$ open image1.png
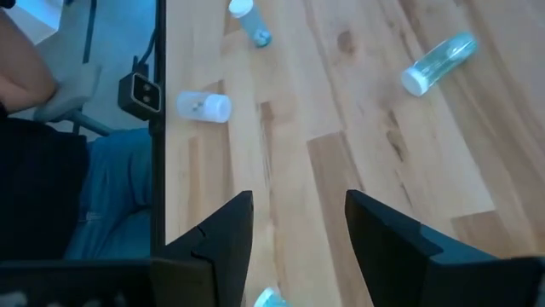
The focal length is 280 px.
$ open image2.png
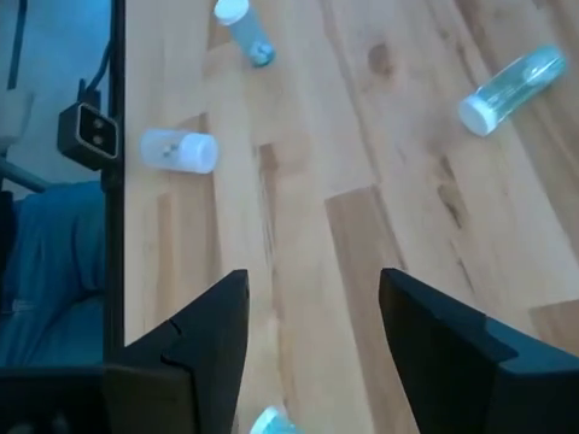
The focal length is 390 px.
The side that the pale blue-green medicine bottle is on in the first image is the right.
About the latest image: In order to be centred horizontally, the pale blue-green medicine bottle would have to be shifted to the left.
